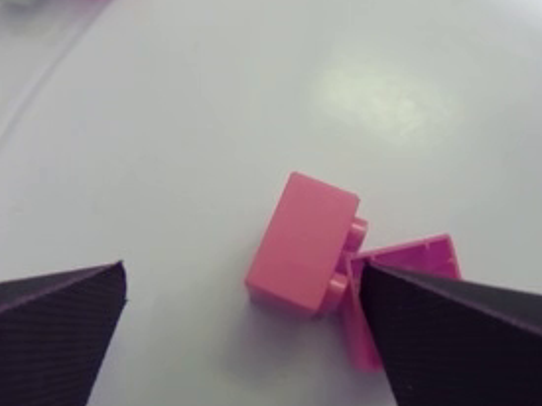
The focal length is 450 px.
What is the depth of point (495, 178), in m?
0.144
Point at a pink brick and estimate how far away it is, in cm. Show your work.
Pixel: (296, 276)
Edges: (287, 306), (332, 186)
Apparent size = √((332 − 287)² + (306 − 186)²) = 128 px
Physical size ≈ 3.0 cm
Depth = focal length × physical size ÷ apparent size = 450 × 3.0 ÷ 128 = 10.5 cm
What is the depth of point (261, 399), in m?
0.119
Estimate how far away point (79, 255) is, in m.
0.141
